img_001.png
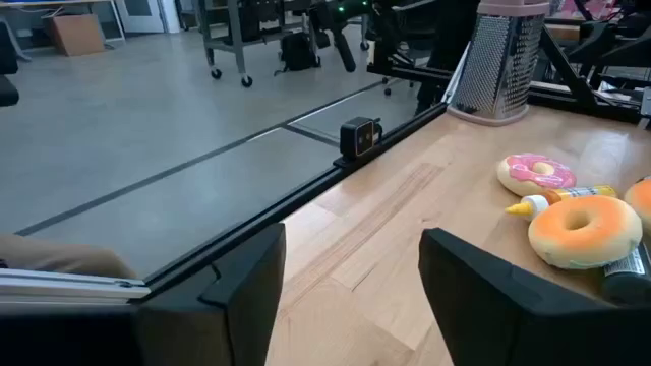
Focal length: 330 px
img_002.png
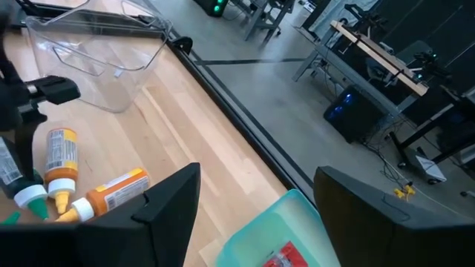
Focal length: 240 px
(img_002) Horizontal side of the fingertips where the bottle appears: left
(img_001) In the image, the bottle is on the right.
